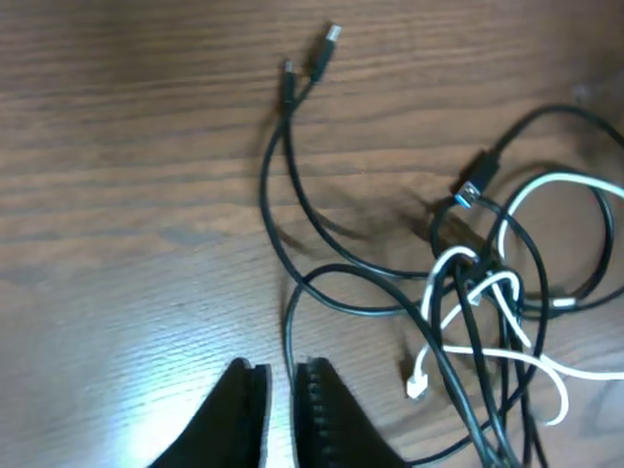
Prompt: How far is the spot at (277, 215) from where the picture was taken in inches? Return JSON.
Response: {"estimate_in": 9.9}

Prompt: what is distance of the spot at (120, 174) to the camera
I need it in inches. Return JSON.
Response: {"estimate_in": 8.7}

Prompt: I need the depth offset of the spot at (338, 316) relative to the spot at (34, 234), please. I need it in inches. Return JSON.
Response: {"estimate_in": 2.4}

